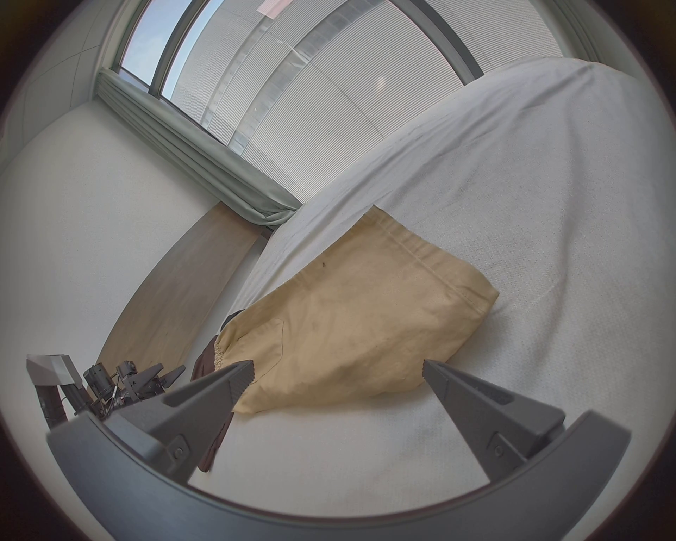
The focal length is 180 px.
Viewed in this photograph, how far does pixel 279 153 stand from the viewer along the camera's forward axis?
3.456 feet

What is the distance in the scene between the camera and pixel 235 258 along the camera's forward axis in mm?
1077

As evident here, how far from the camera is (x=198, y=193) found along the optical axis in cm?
105.2

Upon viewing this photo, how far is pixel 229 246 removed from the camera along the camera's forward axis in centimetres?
107.7

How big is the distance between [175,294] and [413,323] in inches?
43.26

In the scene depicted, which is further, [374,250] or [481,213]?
[374,250]

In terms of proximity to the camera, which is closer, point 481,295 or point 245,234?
point 481,295

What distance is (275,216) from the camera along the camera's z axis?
120.2cm

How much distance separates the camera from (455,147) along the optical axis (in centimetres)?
26.5

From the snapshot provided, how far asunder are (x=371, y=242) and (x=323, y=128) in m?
1.029

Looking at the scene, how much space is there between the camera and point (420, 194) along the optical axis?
26.4 cm

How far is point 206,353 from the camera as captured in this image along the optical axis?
0.453 meters

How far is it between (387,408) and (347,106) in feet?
3.996

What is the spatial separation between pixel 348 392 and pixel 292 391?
70 mm

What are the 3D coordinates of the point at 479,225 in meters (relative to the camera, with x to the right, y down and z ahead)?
(0.147, -0.047, 0.156)

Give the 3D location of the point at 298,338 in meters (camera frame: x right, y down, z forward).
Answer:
(-0.059, 0.103, 0.266)

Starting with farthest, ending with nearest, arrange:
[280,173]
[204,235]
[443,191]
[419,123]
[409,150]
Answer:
[280,173] > [204,235] > [419,123] > [409,150] > [443,191]

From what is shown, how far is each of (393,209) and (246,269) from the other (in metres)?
1.116

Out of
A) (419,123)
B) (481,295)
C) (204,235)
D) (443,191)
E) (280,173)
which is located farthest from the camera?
(280,173)

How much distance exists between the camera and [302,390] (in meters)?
0.167

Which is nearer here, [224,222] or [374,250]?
[374,250]

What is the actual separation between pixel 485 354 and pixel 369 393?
3.74 inches

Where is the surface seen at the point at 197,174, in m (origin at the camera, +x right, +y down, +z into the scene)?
(-0.967, -0.666, 0.975)
